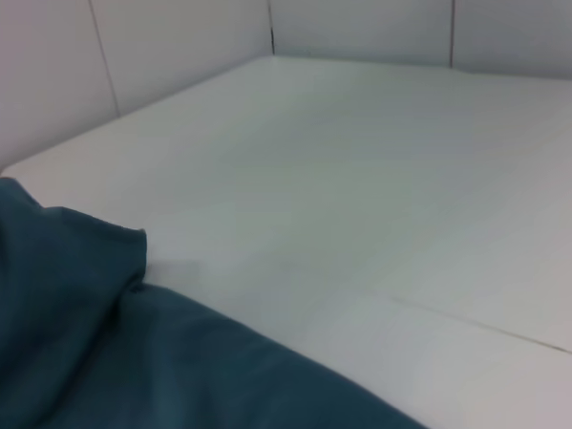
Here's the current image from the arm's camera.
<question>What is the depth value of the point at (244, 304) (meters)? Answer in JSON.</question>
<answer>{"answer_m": 0.449}</answer>
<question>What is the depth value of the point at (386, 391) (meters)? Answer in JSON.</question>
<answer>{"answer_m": 0.356}</answer>
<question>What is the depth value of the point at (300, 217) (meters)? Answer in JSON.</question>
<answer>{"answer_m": 0.561}</answer>
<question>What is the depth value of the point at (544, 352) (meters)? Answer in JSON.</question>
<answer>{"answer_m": 0.370}</answer>
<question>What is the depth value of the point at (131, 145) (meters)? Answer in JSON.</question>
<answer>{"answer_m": 0.781}</answer>
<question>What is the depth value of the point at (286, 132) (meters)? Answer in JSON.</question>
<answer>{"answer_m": 0.765}</answer>
